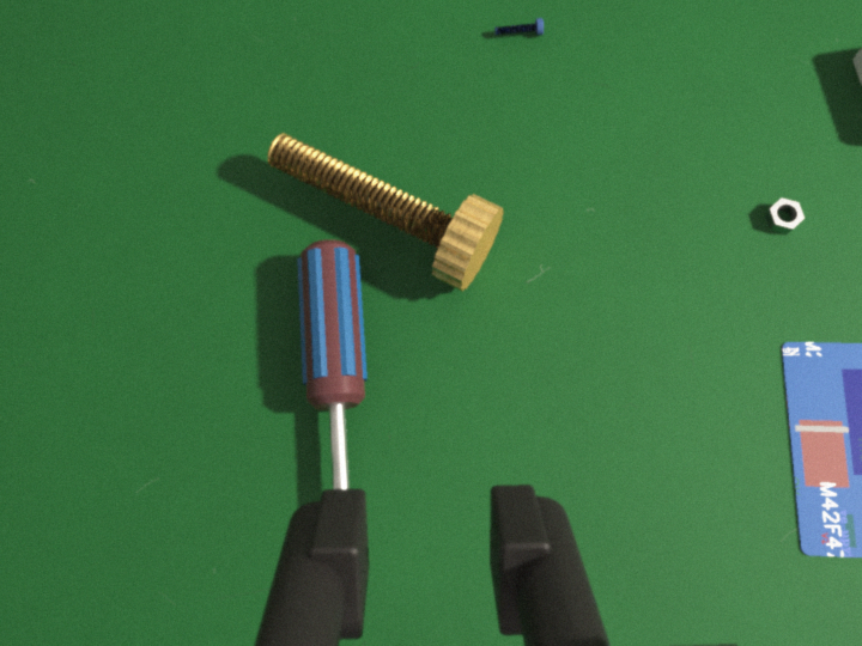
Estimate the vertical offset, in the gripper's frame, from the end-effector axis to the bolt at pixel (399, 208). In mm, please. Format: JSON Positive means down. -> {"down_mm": -16}
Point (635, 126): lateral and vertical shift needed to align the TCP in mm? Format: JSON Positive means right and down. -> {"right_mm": 98, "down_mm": -47}
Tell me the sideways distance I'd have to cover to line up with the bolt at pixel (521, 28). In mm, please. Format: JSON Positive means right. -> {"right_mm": 47}
